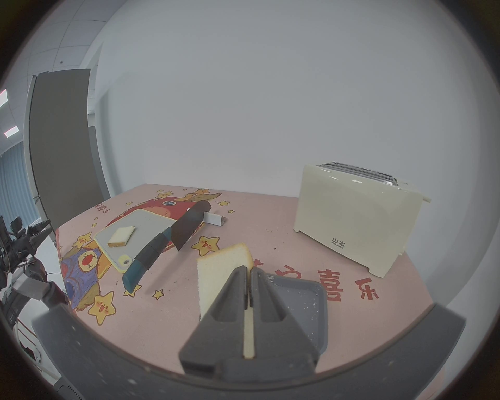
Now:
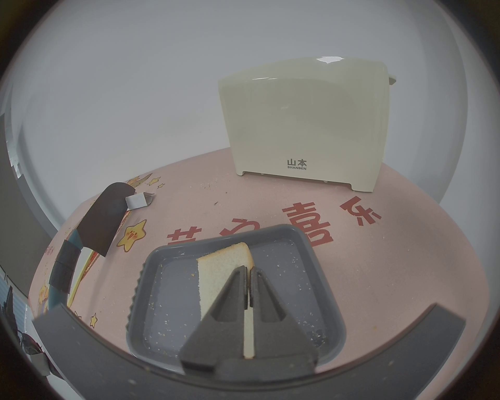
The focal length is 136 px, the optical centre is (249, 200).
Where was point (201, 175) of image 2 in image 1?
[265, 217]
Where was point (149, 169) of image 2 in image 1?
[217, 187]
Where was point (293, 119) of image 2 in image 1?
[346, 216]
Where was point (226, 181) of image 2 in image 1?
[284, 232]
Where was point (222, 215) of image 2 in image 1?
[278, 259]
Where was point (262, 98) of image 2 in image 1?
[332, 194]
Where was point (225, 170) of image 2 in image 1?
[284, 221]
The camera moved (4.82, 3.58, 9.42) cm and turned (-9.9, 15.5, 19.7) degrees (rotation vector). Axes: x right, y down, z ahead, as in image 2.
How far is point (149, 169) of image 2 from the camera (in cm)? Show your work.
Same point in image 1: (217, 187)
Lens distortion: too large to triangulate
Estimated depth ≈ 40.5 cm
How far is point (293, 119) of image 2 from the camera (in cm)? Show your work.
Same point in image 1: (346, 216)
Lens distortion: too large to triangulate
Estimated depth ≈ 13.9 cm
